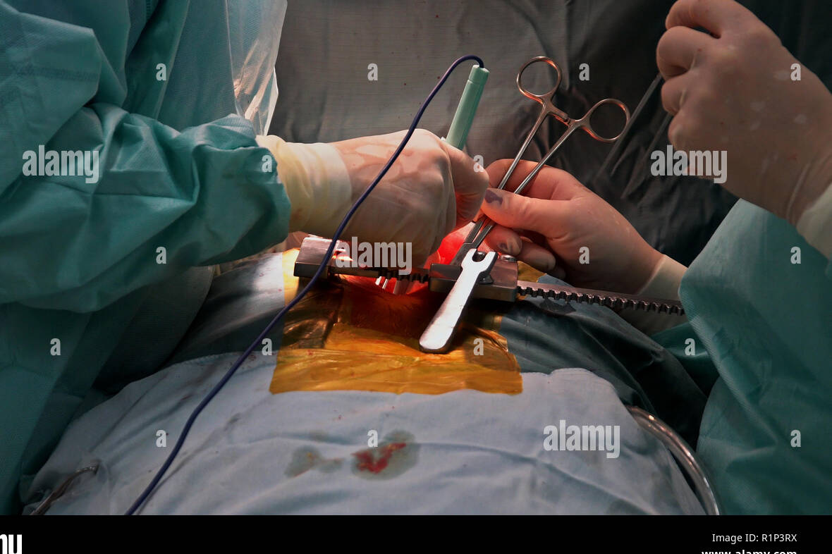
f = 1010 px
Q: Which is farther away in this picture, the white cuff at <312, 183> or the spot at pixel <374, 19>?
A: the spot at pixel <374, 19>
Q: Which is farther away in this picture, the white latex glove at <395, 201> or the spot at pixel <290, 452>?
A: the white latex glove at <395, 201>
Q: Which is farther away in this picture, the spot at pixel <3, 22> or the metal instrument at <467, 287>?
A: the metal instrument at <467, 287>
Q: Tell me how far into the scene the spot at pixel <785, 421> sits, measured from the camera. Use centimetres.
A: 71.7 centimeters
